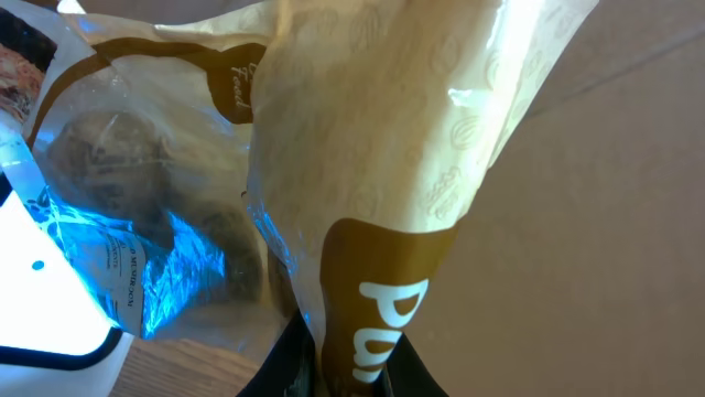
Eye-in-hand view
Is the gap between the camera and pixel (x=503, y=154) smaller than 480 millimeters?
yep
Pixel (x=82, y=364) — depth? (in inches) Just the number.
6.5
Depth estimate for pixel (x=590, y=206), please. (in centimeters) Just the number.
26.1
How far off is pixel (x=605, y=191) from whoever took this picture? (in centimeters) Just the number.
25.1
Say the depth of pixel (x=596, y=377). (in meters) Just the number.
0.441
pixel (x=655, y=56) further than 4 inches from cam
yep
